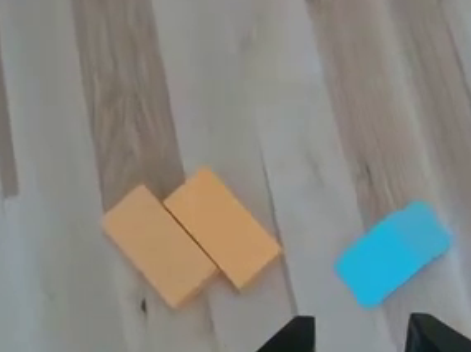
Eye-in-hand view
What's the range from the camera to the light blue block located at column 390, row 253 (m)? 0.258 m
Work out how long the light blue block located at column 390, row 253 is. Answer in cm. 5.9 cm
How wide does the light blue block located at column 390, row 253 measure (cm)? 3.1 cm
